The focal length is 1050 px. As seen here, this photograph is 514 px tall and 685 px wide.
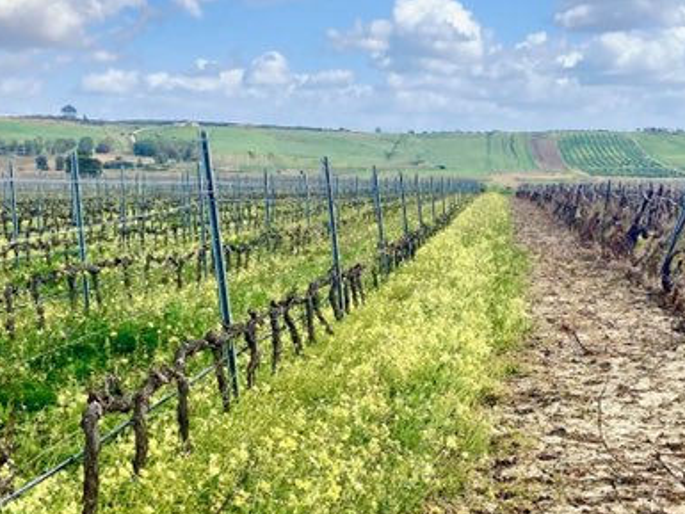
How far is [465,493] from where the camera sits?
8.48 m

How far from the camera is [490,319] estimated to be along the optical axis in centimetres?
1614

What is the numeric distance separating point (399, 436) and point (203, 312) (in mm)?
6173

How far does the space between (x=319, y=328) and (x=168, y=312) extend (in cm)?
279

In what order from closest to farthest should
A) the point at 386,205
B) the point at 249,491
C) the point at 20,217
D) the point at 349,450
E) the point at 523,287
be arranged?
the point at 249,491 < the point at 349,450 < the point at 523,287 < the point at 20,217 < the point at 386,205

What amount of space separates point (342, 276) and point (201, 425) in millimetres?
8269

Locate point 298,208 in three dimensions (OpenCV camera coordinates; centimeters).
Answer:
(-208, -227, 5300)

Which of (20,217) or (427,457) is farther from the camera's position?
(20,217)

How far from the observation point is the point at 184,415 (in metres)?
8.46

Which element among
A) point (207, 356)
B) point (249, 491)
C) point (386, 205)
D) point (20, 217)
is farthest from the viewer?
point (386, 205)

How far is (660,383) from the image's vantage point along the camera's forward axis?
41.2 ft

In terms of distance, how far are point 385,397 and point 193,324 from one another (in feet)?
14.0

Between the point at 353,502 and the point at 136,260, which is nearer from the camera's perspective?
the point at 353,502

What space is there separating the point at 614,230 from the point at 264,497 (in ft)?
100

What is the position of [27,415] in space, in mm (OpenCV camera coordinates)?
(-2914, 1505, 10109)

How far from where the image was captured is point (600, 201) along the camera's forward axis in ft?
188

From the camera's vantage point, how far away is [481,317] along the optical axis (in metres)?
15.7

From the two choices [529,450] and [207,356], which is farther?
[207,356]

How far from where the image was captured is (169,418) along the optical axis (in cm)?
940

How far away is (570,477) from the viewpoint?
883 cm

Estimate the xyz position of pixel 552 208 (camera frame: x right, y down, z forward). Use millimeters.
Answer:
(13381, -3041, 66181)

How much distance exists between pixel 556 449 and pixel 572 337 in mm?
6647

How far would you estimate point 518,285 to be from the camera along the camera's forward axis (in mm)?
22844
